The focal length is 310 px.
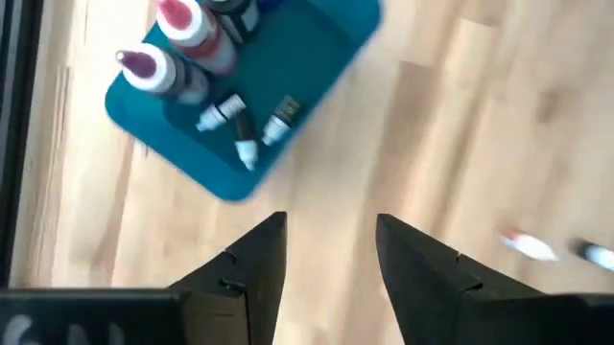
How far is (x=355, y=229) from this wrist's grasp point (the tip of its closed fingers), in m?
0.21

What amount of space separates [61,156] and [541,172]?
47.3 centimetres

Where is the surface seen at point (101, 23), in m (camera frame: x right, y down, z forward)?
(-0.190, -0.140, 0.280)

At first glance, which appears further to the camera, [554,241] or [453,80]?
[554,241]

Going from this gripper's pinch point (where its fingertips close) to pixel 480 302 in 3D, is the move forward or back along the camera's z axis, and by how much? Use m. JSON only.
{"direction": "back", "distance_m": 0.053}

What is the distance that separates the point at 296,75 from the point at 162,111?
127 millimetres

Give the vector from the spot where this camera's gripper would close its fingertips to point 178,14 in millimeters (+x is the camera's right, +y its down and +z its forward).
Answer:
(-88, -116, 75)

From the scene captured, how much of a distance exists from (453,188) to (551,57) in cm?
15.7

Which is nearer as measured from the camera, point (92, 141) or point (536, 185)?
point (92, 141)

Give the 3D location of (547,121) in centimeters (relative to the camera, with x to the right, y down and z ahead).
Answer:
(23.7, -5.5, 30.6)

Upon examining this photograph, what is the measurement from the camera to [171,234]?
0.31m

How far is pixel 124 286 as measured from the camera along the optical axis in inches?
12.20

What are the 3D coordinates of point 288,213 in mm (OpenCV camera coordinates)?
(-21, 37, 308)

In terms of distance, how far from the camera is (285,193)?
0.30m

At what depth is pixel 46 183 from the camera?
0.967 ft

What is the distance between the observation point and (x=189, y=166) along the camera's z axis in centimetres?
24.8

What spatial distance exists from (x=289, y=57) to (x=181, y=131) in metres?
0.12

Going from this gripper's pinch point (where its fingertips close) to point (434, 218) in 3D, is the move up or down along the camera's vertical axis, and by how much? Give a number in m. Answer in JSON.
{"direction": "down", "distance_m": 0.025}

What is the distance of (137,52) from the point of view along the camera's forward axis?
186mm

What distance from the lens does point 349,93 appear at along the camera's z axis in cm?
29.6

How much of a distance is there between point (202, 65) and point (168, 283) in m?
0.21

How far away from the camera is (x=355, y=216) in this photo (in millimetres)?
311

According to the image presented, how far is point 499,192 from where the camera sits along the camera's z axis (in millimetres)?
313

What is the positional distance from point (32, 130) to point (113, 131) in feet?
0.25
